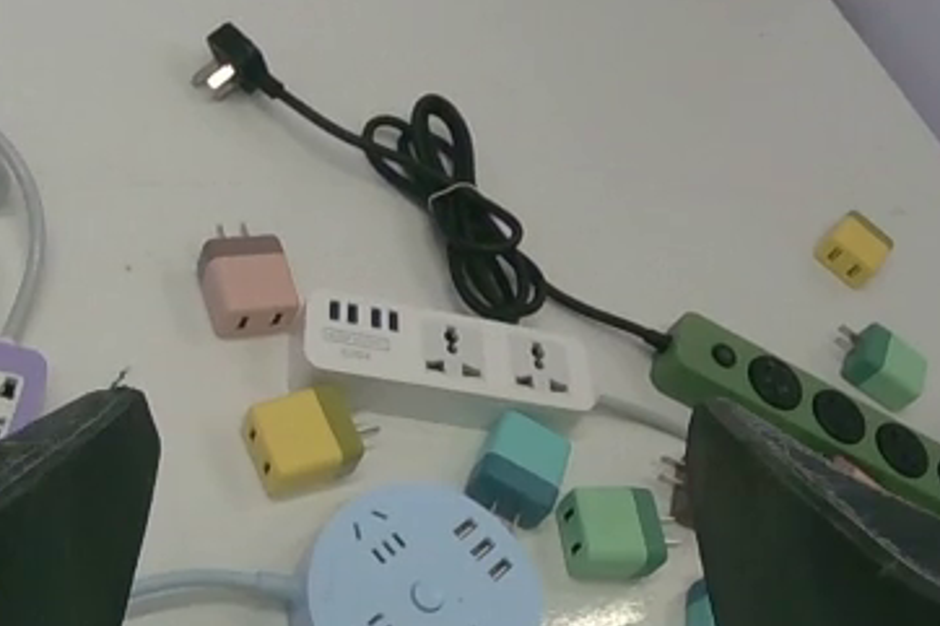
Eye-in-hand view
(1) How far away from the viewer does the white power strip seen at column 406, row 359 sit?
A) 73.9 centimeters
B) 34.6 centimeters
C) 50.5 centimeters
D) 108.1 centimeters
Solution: C) 50.5 centimeters
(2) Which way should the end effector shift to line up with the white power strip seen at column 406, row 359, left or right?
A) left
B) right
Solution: A) left
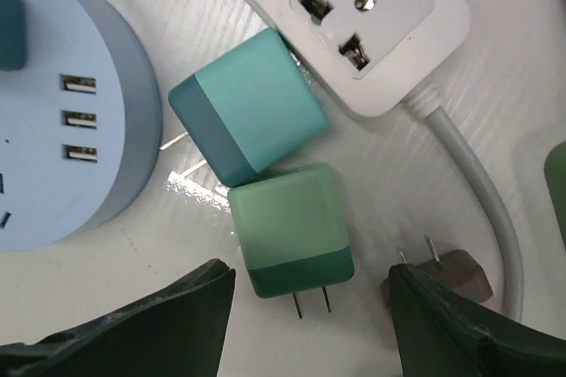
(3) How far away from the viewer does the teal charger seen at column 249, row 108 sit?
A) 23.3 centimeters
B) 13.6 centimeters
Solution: B) 13.6 centimeters
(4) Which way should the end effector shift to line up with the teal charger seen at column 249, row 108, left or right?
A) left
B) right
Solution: A) left
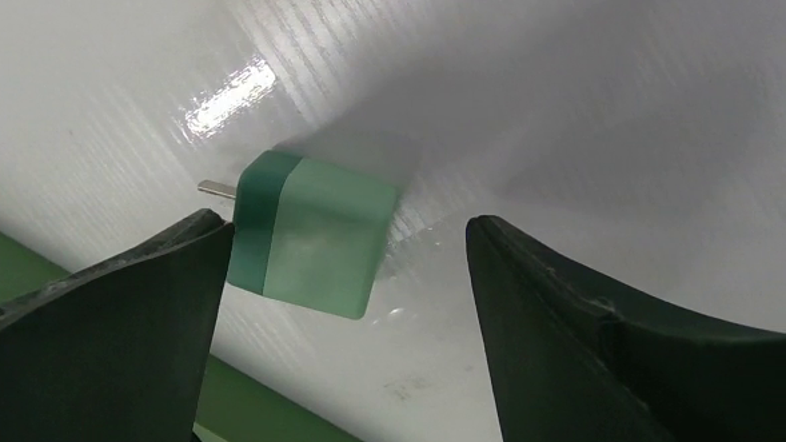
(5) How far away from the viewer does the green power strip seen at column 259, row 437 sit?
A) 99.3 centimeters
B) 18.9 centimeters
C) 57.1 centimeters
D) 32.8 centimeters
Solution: B) 18.9 centimeters
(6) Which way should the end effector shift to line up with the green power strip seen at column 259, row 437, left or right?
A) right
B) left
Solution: B) left
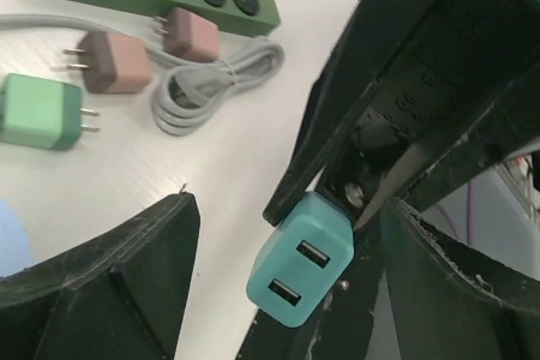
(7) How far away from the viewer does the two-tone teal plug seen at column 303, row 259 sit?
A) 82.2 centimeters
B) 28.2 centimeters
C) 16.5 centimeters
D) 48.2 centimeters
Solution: C) 16.5 centimeters
